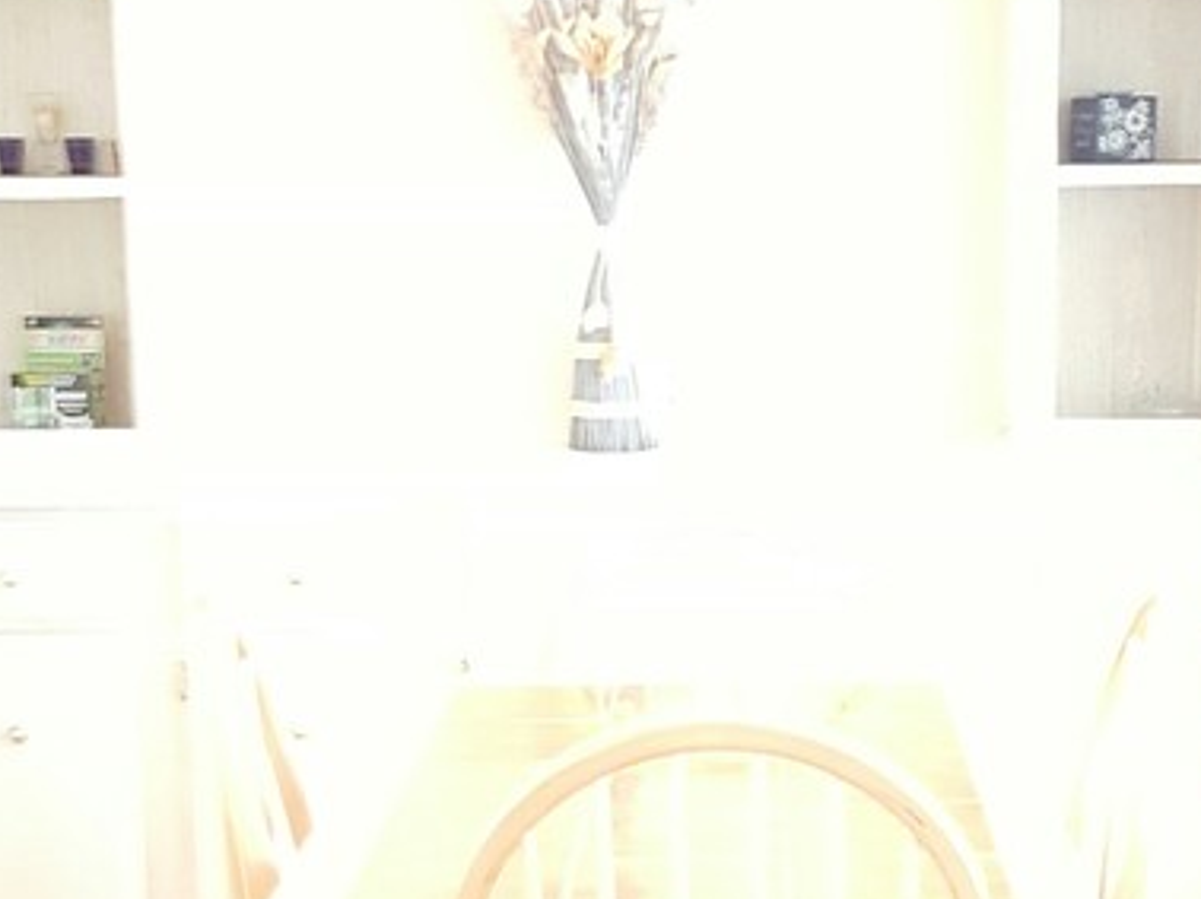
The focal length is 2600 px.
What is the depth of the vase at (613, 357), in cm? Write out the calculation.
Opposite edges: (611, 230), (611, 456)
Real size ≈ 35.8 cm
Size in pixels = 456 - 230 = 226 px
Distance = focal length · real size / size in pixels = 2600 · 35.8 / 226 = 411.9 cm
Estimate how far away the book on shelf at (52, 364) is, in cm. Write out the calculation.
Opposite edges: (58, 313), (58, 430)
Real size ≈ 19.3 cm
Size in pixels = 430 - 313 = 117 px
Distance = focal length · real size / size in pixels = 2600 · 19.3 / 117 = 428.9 cm
